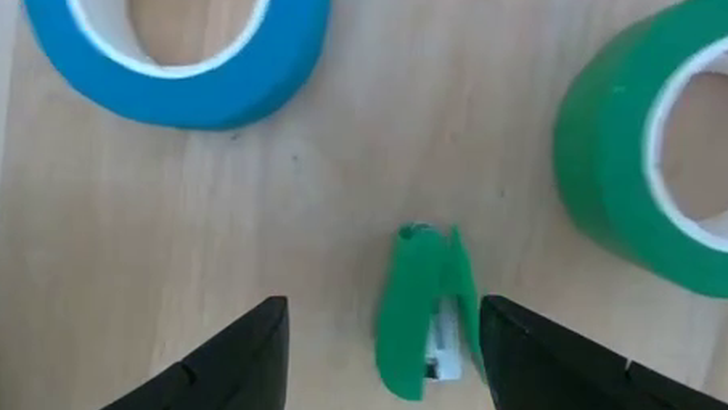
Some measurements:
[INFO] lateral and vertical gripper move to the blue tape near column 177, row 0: Left by 4.8cm / up by 6.3cm
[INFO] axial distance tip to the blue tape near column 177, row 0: 4.1cm
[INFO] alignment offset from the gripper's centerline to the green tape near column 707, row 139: Right by 7.8cm / up by 3.2cm
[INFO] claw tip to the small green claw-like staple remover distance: 1.2cm
